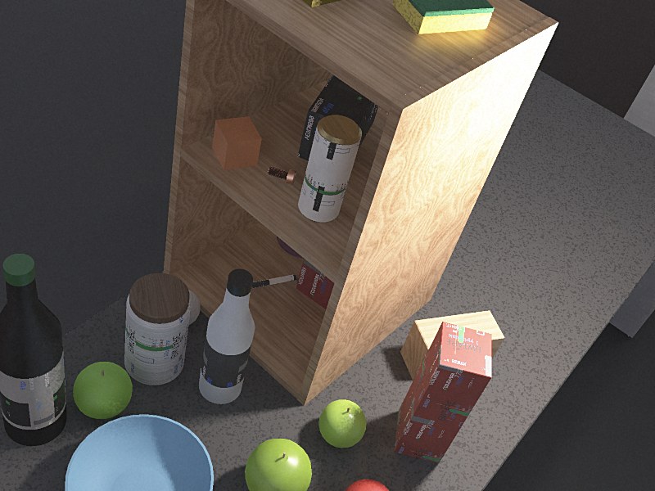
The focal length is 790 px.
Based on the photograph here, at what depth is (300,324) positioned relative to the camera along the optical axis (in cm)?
119.9

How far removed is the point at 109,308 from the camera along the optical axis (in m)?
1.163

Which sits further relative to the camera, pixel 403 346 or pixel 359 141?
pixel 403 346

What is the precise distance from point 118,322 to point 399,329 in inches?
16.90

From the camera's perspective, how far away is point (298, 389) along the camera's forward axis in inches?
44.01

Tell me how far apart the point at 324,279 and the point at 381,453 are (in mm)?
269

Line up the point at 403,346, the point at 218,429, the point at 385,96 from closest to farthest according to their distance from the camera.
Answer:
the point at 385,96 < the point at 218,429 < the point at 403,346

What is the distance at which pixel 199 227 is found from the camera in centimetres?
119.2

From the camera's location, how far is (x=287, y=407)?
110.9 centimetres

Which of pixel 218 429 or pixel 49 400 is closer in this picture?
pixel 49 400

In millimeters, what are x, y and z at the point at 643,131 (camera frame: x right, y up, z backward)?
(719, 260, -1804)

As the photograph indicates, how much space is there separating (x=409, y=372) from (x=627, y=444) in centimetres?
125.1

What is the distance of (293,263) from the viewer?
1.282 metres

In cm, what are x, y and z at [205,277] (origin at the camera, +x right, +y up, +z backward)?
(-18.9, -4.9, -122.5)

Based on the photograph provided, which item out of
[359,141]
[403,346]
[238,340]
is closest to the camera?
[359,141]

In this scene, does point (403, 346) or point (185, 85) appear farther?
point (403, 346)

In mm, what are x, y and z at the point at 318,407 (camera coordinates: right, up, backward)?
(-12, -229, -1120)

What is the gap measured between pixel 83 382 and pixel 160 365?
101 millimetres

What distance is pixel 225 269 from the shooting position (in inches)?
48.97

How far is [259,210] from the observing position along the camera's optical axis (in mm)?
983

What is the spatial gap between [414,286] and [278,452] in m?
0.340

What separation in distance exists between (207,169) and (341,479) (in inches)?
17.50

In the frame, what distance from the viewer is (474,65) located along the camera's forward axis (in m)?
0.833
